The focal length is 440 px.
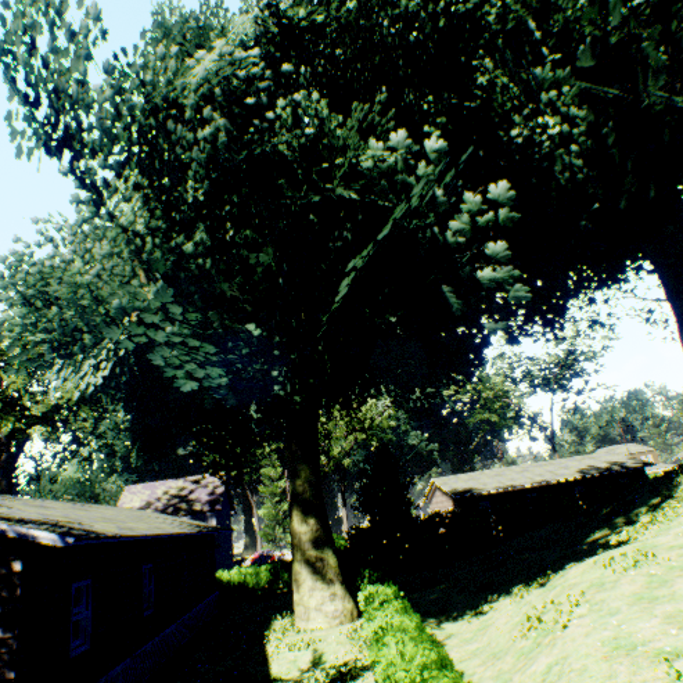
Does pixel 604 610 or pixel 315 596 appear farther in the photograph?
pixel 315 596

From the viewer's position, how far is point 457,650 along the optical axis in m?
11.6

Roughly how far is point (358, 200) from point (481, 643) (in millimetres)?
12011

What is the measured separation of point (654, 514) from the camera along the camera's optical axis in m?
14.5

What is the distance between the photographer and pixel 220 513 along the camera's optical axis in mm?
47630

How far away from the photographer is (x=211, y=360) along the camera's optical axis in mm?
13958

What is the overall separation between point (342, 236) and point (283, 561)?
27.4 metres

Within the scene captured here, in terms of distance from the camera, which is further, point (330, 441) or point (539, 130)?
point (330, 441)

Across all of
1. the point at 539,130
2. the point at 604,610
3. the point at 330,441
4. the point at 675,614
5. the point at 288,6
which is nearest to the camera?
the point at 675,614

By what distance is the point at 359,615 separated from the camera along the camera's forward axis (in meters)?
16.0

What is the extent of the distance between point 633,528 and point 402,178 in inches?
535

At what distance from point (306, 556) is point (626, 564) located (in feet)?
35.3

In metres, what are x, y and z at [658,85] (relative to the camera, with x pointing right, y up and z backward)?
(9.47, 7.61, -13.99)

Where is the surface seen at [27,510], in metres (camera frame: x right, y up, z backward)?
(-8.72, -4.70, -11.81)

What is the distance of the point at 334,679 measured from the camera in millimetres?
11481

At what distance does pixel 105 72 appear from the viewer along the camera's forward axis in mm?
8713

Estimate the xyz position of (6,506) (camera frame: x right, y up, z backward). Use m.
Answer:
(-9.29, -4.58, -11.79)

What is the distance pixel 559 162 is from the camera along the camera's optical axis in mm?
16066

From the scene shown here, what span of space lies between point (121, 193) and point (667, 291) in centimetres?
2082

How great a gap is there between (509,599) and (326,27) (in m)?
17.1

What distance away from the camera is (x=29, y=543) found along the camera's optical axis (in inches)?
345

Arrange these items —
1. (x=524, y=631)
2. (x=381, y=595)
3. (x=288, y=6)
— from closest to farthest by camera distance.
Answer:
(x=524, y=631) < (x=288, y=6) < (x=381, y=595)
